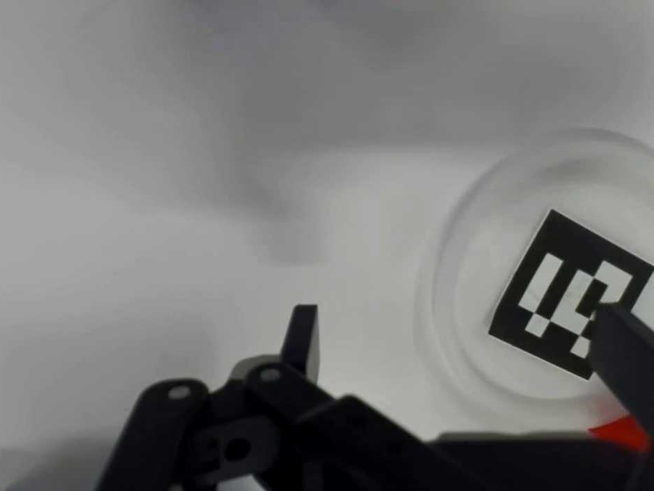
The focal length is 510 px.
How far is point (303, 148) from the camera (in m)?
0.182
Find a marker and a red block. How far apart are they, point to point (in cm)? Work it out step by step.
Marker: at (563, 293), depth ≈ 20.9 cm
Red block: at (623, 431), depth ≈ 21.7 cm
Offset across the image ≈ 6.6 cm
Depth offset = 21.7 - 20.9 = 0.8 cm
Total distance = √(offset across the image² + depth offset²) = √(6.6² + 0.8²) = 6.6 cm
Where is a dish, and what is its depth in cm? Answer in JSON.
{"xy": [490, 237], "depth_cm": 19.9}
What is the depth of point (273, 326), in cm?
19.5
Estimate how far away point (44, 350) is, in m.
0.184
